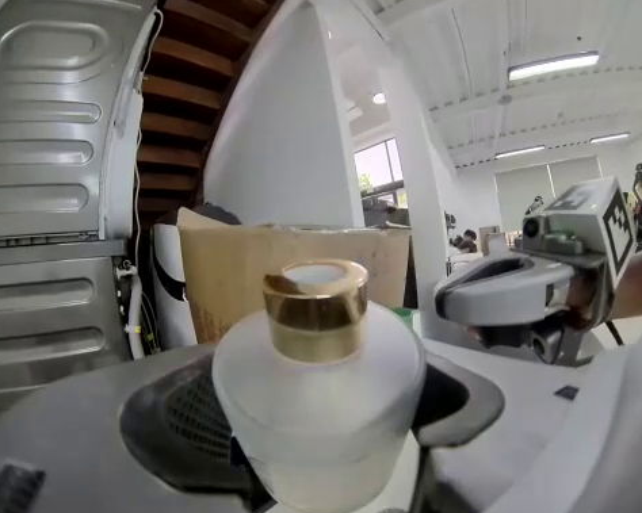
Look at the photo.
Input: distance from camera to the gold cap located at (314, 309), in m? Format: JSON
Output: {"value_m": 0.06}
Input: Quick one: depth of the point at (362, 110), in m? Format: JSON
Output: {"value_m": 2.46}
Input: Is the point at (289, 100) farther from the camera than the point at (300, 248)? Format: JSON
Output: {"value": true}
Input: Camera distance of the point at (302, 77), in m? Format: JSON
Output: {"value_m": 0.93}
